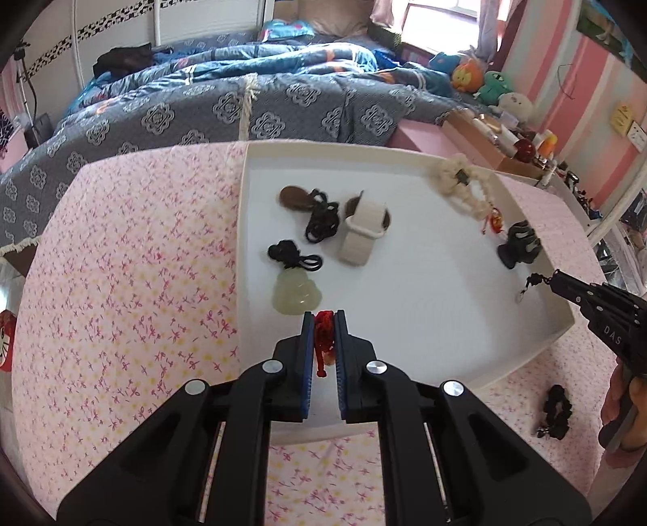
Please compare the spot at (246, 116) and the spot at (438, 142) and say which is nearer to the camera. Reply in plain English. Between the spot at (246, 116) and the spot at (438, 142), the one more in the foreground is the spot at (246, 116).
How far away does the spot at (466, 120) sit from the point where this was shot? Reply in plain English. The camera depth at the spot at (466, 120) is 52.2 centimeters.
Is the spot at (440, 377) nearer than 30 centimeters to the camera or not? Yes
